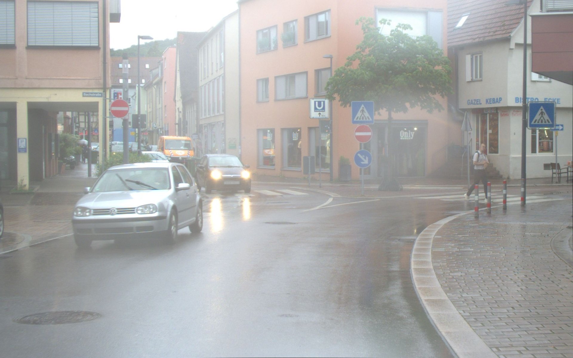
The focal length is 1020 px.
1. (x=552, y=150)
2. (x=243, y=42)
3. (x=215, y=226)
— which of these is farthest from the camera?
(x=243, y=42)

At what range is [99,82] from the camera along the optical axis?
3456 centimetres

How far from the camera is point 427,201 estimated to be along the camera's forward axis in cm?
3289

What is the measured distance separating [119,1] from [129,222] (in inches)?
747

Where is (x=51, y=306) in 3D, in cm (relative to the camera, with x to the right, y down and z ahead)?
(-241, 134, 1058)

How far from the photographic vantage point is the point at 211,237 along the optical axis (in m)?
20.4

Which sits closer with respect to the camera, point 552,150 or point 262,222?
point 262,222

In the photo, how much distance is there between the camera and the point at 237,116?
66729 millimetres

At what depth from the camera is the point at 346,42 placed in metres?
49.1

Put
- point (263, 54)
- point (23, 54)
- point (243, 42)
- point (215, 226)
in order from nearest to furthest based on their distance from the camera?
point (215, 226), point (23, 54), point (263, 54), point (243, 42)

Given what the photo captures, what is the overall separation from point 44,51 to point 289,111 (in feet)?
77.3

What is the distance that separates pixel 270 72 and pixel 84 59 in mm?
25237

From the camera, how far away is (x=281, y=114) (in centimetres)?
5724

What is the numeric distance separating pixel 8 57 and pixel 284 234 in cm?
1789

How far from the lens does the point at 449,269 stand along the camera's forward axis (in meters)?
13.9

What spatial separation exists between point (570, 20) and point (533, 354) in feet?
49.7

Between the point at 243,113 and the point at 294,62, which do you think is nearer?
the point at 294,62

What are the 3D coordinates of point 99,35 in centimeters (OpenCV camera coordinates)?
(-627, -469, 3464)

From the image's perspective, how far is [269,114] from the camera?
194 ft

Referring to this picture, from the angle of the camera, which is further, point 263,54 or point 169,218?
point 263,54

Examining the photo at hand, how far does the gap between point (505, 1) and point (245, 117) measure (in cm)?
2123

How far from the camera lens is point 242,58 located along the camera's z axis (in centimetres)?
6665

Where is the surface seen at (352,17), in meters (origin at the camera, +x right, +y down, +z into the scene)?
(3.27, -7.55, 49.06)
